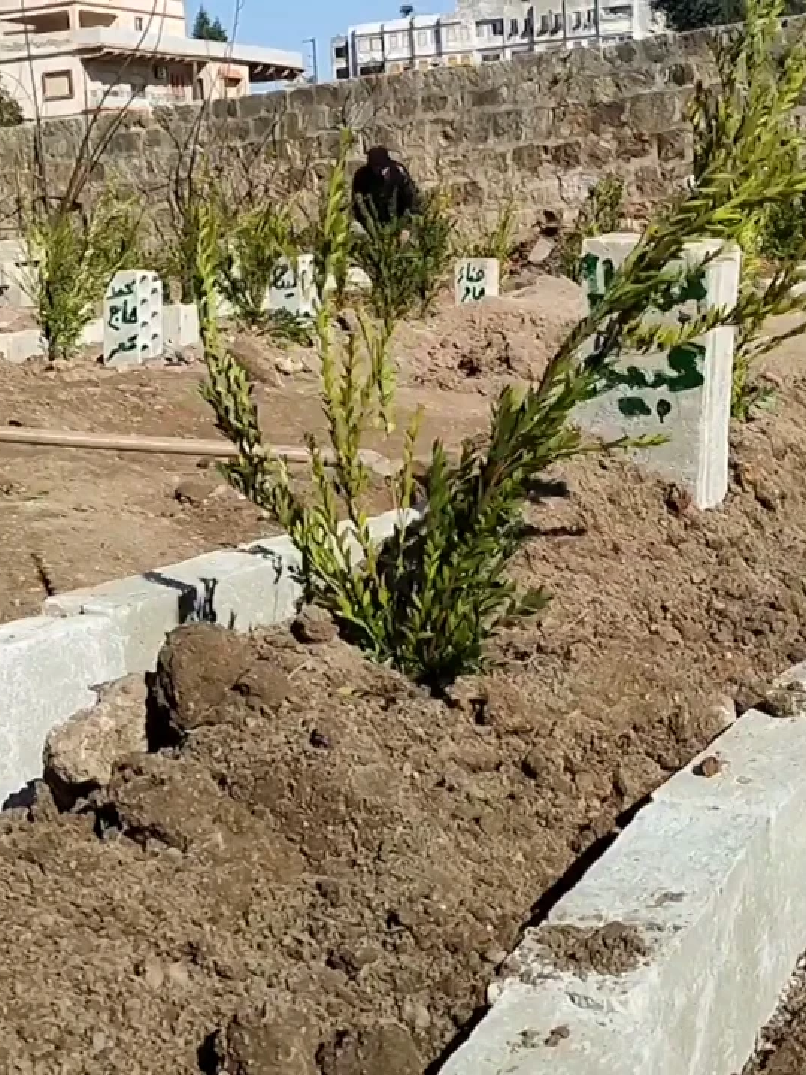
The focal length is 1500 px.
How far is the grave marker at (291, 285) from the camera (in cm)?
793.4
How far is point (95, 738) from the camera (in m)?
2.66
